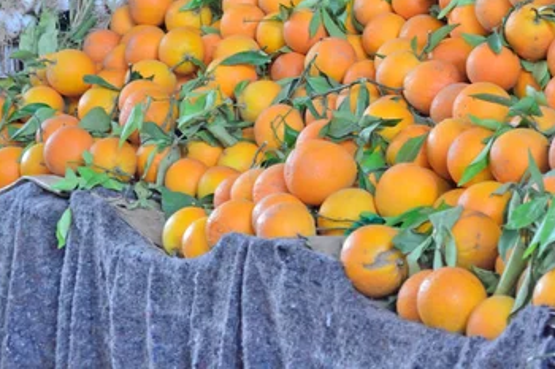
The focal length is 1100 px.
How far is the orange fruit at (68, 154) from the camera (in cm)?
214.1
